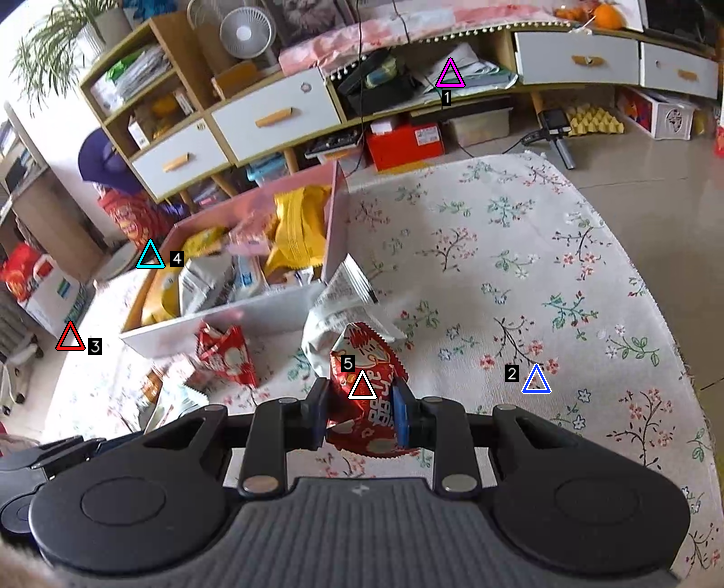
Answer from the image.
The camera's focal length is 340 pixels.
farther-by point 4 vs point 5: 110.6 centimeters
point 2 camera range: 19.0 centimeters
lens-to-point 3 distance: 118.8 centimeters
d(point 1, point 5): 99.1 centimeters
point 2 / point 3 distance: 182.0 centimeters
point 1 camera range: 77.0 centimeters
